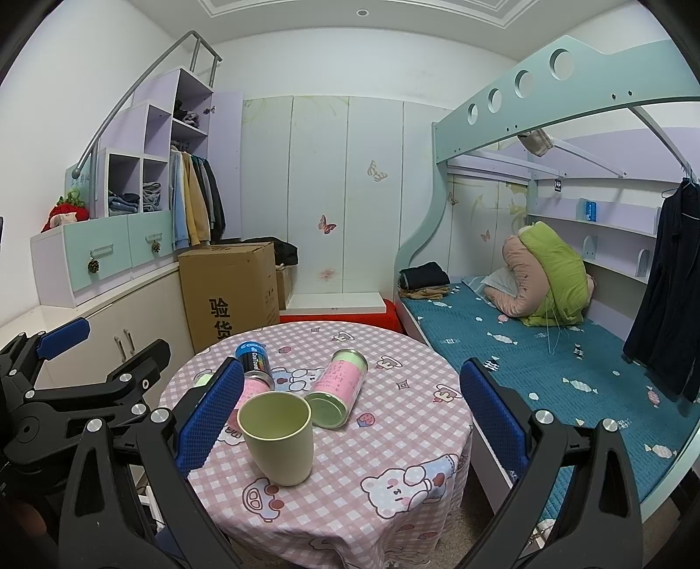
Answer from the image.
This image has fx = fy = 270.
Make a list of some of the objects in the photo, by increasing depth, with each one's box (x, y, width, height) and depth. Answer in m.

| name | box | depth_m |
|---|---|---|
| light green cup | [238, 391, 76, 95] | 0.283 |
| pink green can | [305, 349, 63, 80] | 0.336 |
| blue black can | [235, 341, 39, 48] | 0.426 |
| cardboard box | [178, 243, 101, 109] | 1.173 |
| pink pillow | [483, 235, 67, 82] | 1.250 |
| black bag | [240, 236, 58, 30] | 1.644 |
| cardboard box | [276, 266, 20, 44] | 1.657 |
| folded black clothing | [399, 262, 51, 29] | 1.700 |

